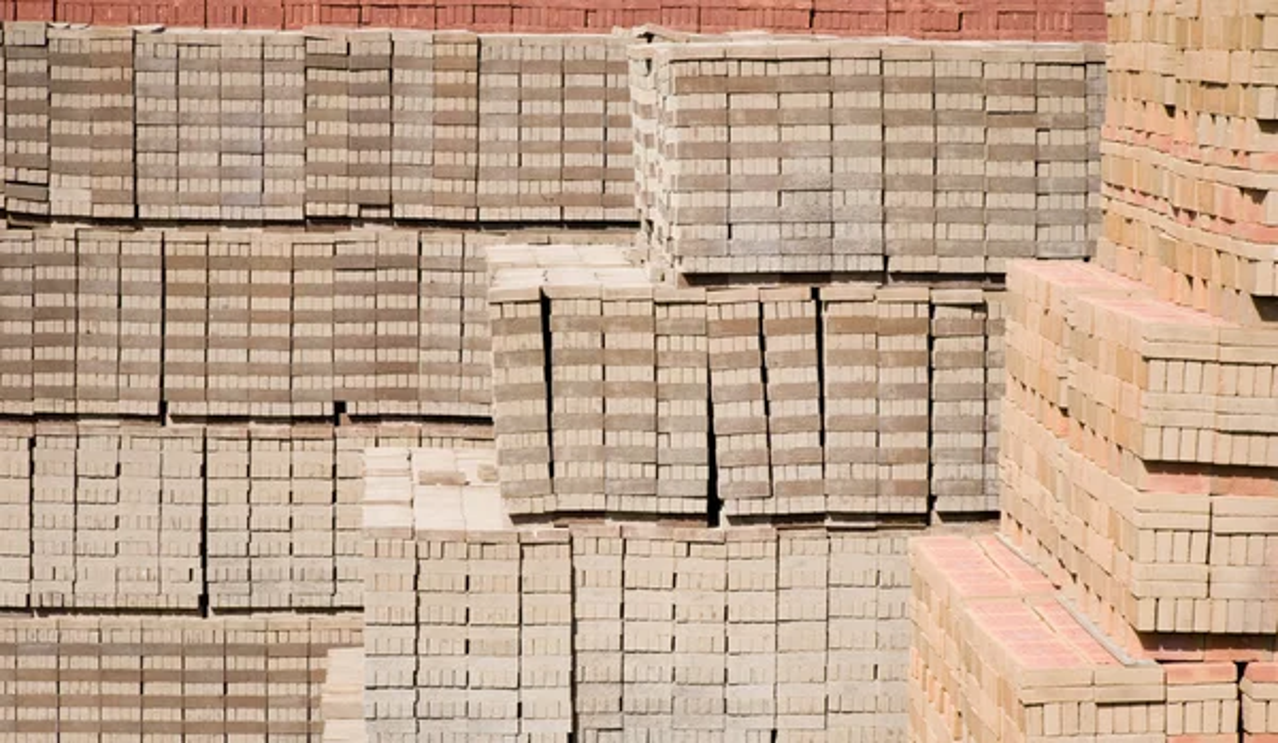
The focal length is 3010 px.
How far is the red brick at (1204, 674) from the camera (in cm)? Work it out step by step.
Opposite edges: (1164, 673), (1237, 672)
Actual size ≈ 23.9 cm
Size in the image = sqrt((1237 - 1164)^2 + (673 - 672)^2) = 73 px
Depth = focal length * actual size / size in the image = 3010 * 23.9 / 73 = 985.5 cm
